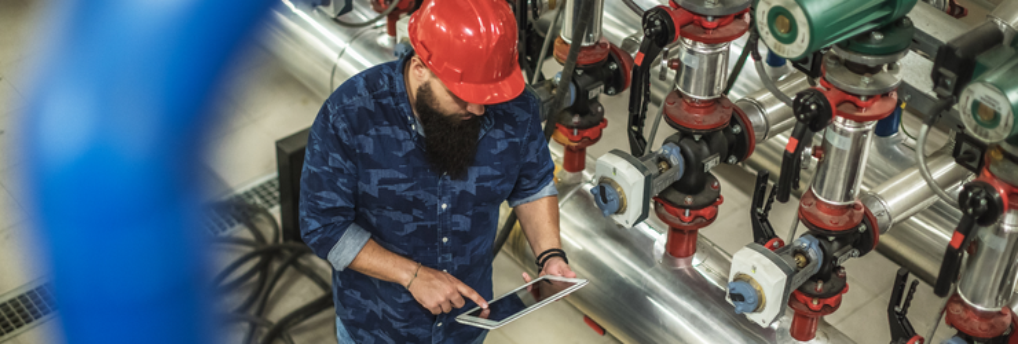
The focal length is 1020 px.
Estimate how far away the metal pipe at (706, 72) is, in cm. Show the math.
Endpoints: (704, 43), (699, 99)
Actual span ~ 13.9 cm
Span in the image = sqrt((704 - 699)**2 + (99 - 43)**2) = 56 px
Distance from the camera = focal length * actual span / span in the image = 1020 * 13.9 / 56 = 253.2 cm
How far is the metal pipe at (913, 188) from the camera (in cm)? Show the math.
Endpoints: (878, 224), (968, 170)
Actual span ~ 25.9 cm
Span in the image = sqrt((968 - 878)**2 + (224 - 170)**2) = 105 px
Distance from the camera = focal length * actual span / span in the image = 1020 * 25.9 / 105 = 251.6 cm
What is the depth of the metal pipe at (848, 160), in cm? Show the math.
Endpoints: (852, 120), (831, 203)
Actual span ~ 19.1 cm
Span in the image = sqrt((852 - 831)**2 + (203 - 120)**2) = 86 px
Distance from the camera = focal length * actual span / span in the image = 1020 * 19.1 / 86 = 226.5 cm
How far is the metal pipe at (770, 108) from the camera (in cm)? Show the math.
Endpoints: (747, 117), (810, 86)
Actual span ~ 18.6 cm
Span in the image = sqrt((810 - 747)**2 + (117 - 86)**2) = 70 px
Distance from the camera = focal length * actual span / span in the image = 1020 * 18.6 / 70 = 271.0 cm
